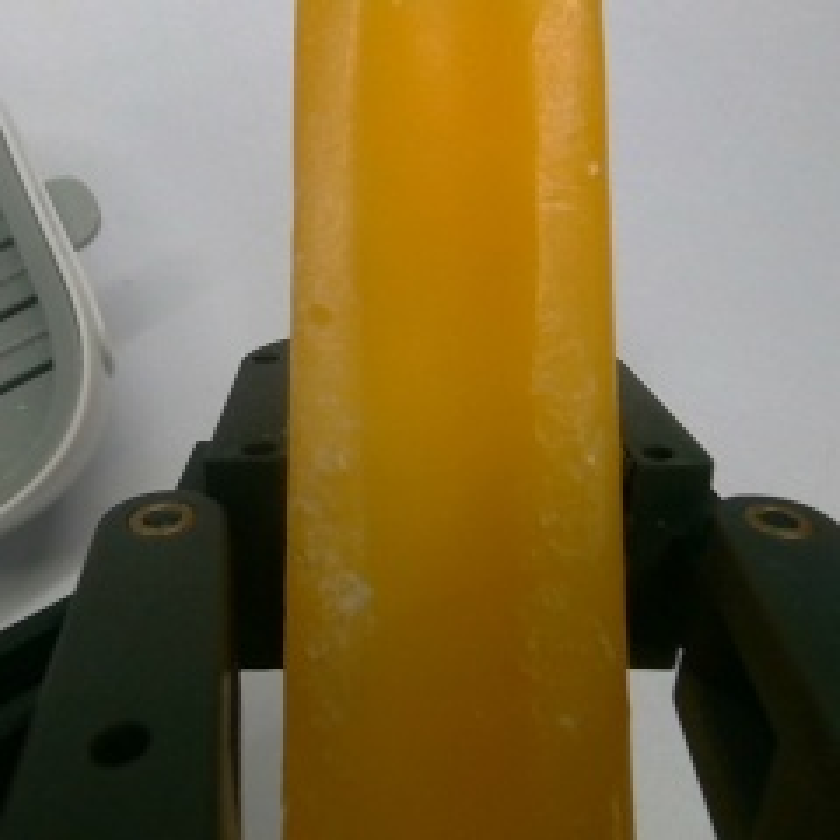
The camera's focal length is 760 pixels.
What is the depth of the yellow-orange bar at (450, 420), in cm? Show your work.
Physical span ≈ 3.2 cm
Edges: (292, 420), (617, 420)
Span in the image = 617 - 292 = 325 px
Distance from the camera = focal length * physical span / span in the image = 760 * 3.2 / 325 = 7.5 cm
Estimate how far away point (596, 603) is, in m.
0.07
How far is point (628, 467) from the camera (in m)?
0.08
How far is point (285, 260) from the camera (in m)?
0.23
